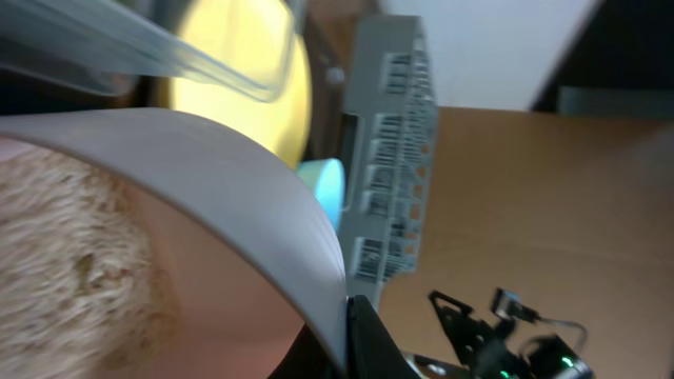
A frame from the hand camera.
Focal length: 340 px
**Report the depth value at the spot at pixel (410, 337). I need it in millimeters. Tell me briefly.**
The spot at pixel (410, 337) sits 1097 mm from the camera.

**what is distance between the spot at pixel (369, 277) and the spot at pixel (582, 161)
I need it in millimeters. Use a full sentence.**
The distance of the spot at pixel (369, 277) from the spot at pixel (582, 161) is about 847 mm.

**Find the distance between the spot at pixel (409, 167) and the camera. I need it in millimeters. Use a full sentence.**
Along the camera's viewing axis, the spot at pixel (409, 167) is 908 mm out.

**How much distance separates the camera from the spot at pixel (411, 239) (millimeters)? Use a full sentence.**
Judging by eye, the spot at pixel (411, 239) is 944 mm from the camera.

